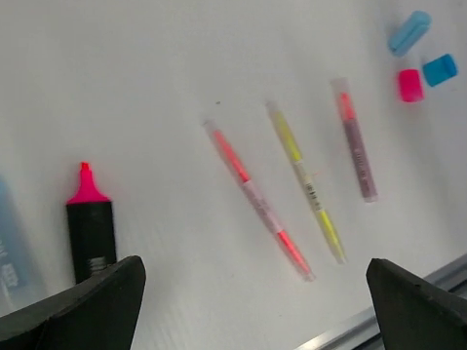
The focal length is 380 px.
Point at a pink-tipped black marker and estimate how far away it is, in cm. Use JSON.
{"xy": [89, 208], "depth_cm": 23.2}
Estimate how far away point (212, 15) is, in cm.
30.4
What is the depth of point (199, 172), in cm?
28.6
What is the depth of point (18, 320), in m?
0.086
